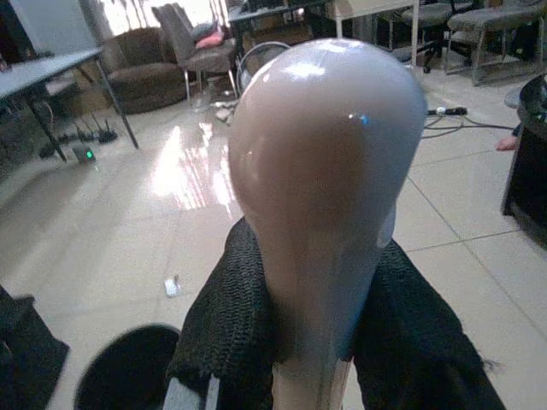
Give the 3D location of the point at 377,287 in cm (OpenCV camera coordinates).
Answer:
(2.0, 1.6, 6.9)

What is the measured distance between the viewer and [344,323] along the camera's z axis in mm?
66

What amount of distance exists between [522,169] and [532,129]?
0.17 metres

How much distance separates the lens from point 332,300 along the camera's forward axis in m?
0.06

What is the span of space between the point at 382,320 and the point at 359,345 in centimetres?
1.1

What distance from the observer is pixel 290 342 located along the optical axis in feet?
0.23

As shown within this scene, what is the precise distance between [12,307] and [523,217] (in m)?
1.53

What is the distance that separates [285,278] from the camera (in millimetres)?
58

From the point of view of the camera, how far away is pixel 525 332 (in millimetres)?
874

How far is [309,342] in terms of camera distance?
6.8 cm

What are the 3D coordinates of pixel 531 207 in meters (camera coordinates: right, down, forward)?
(0.797, 0.006, 1.079)

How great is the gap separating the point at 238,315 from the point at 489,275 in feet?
3.83

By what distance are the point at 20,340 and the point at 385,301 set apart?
1121 millimetres

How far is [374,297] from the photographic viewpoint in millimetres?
69

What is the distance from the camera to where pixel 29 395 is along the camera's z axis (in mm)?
885

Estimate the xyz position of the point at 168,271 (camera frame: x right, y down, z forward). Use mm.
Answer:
(-400, 242, 1288)

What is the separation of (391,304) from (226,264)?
0.107 ft

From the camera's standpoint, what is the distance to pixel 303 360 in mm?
73
